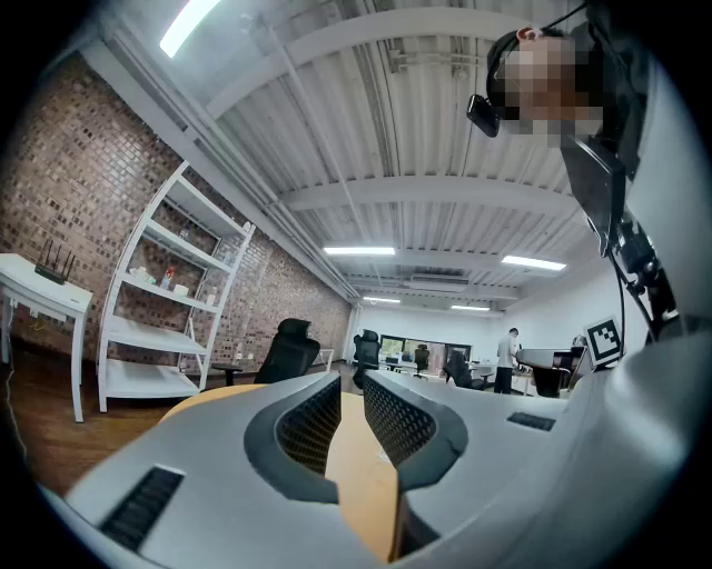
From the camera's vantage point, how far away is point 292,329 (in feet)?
4.142

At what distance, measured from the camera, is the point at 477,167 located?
4.576ft

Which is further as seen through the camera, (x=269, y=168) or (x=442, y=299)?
(x=442, y=299)

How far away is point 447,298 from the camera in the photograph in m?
4.975

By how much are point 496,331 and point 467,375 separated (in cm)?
339.1

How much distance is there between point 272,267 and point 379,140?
2.560 metres

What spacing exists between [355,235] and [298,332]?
98.08 inches

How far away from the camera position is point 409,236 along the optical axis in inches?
115.77

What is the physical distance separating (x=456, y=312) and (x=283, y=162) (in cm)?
585.6

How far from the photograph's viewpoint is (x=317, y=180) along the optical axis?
2149 mm

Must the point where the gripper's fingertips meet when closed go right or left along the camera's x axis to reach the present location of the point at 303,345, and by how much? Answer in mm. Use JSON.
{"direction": "left", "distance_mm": 390}

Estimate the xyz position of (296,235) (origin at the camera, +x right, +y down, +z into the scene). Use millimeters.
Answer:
(-1042, -876, 2849)

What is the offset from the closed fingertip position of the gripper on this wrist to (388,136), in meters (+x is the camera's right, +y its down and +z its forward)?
(0.332, -1.562, 1.267)

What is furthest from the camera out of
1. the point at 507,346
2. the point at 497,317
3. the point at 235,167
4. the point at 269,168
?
the point at 497,317

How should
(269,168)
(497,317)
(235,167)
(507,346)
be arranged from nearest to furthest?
(235,167) < (269,168) < (507,346) < (497,317)

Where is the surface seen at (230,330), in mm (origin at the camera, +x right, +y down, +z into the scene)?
(-1822, 681, 2111)

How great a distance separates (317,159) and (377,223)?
141.6 centimetres

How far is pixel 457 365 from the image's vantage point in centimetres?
241.0

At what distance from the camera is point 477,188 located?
1.489 m

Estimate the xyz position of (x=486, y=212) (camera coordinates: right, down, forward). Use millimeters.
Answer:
(1863, -1017, 1942)

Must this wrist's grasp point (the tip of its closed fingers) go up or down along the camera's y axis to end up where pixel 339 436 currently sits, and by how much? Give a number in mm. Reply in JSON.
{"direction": "down", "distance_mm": 443}

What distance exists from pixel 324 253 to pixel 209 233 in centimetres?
218.5

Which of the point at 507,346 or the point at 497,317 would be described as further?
the point at 497,317

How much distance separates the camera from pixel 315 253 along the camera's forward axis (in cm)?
348.1

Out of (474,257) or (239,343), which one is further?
(474,257)

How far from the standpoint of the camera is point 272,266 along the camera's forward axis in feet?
9.404

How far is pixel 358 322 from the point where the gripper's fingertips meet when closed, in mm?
5948
